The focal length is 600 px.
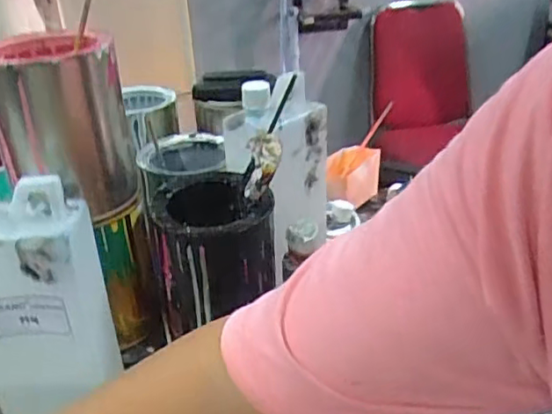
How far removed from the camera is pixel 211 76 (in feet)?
2.544

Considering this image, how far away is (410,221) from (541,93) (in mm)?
75

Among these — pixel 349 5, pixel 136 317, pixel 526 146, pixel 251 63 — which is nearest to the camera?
pixel 526 146

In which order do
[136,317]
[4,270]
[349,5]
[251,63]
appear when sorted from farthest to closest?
[251,63], [349,5], [136,317], [4,270]

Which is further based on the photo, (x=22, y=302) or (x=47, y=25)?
(x=47, y=25)

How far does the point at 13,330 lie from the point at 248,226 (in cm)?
20.3

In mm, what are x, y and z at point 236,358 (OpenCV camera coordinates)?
(-19, 73, 289)

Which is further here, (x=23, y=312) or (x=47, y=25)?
(x=47, y=25)

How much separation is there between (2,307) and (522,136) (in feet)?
1.259

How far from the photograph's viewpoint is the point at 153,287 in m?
0.588

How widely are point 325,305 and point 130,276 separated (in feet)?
1.095

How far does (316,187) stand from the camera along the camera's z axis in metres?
0.647

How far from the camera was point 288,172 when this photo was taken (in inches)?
23.59

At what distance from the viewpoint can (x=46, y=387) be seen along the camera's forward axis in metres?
0.484

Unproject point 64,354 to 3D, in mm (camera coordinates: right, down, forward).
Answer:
(-169, 118, 471)

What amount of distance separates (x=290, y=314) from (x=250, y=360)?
0.029 meters

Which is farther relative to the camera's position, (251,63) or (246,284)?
(251,63)

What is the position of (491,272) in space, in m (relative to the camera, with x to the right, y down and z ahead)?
(0.085, 0.026, 0.239)

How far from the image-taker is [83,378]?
1.583ft

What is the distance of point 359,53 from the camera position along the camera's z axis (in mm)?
2840

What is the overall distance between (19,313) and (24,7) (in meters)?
1.453

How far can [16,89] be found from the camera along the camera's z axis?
431mm

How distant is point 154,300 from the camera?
59.9 cm
